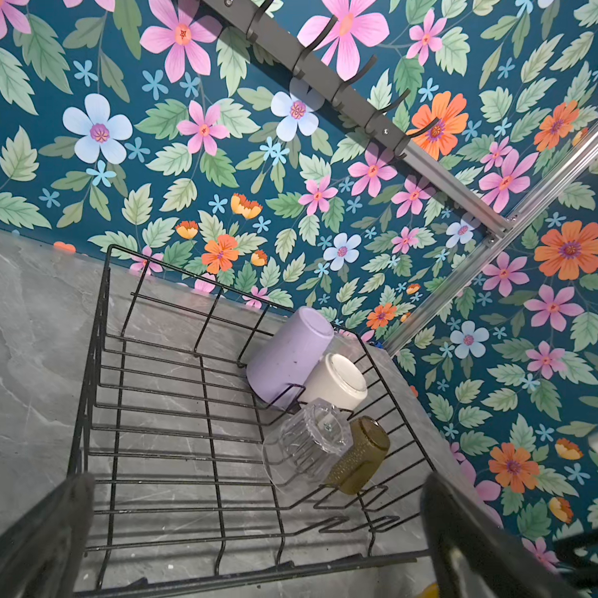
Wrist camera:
**Please estimate how far the lavender tumbler lies ahead of the gripper tips along its pointing axis. Use meters.**
It's 0.322 m.

**Q: lateral offset of the lavender tumbler from the end effector's fingertips. Use meters.**
Roughly 0.043 m to the right for the lavender tumbler.

